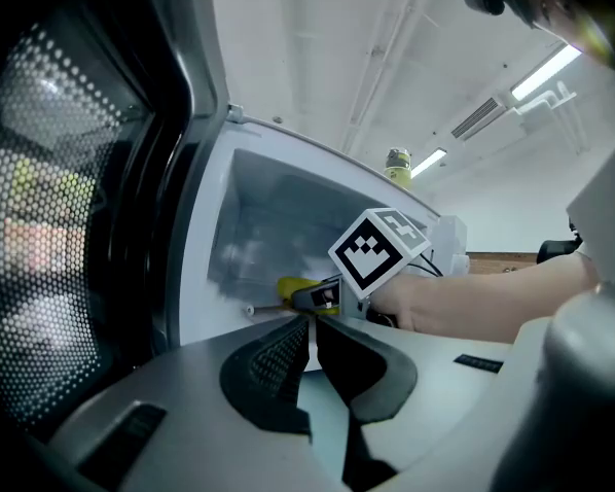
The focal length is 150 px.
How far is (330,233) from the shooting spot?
45.7 centimetres

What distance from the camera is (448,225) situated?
21.1 cm

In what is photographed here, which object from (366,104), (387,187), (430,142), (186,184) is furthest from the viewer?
(430,142)

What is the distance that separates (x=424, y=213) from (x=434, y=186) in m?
4.992

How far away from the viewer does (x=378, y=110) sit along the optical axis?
2097 mm

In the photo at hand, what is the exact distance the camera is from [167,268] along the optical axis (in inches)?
3.08

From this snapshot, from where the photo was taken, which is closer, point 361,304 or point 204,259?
point 204,259

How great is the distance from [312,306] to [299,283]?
0.260 ft

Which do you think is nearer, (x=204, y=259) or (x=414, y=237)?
(x=204, y=259)

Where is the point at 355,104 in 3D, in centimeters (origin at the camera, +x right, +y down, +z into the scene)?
(81.6, -243.3, 203.4)

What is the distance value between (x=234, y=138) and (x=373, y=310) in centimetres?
21.3

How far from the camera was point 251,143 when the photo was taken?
0.113m

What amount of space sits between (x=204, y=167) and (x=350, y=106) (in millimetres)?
3414

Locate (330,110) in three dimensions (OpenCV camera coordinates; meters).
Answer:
(0.447, -2.669, 2.451)

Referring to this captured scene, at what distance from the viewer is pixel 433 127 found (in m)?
1.901

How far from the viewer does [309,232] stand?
437mm

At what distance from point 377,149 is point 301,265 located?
4003 millimetres

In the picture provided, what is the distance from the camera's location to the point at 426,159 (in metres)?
2.187

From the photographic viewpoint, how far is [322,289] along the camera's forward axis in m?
0.196

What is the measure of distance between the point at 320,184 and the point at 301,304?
16.6cm

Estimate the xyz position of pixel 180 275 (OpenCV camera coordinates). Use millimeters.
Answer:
(-91, 22, 93)

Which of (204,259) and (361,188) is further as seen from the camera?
(361,188)

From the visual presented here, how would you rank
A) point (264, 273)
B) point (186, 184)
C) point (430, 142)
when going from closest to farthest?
point (186, 184) → point (264, 273) → point (430, 142)
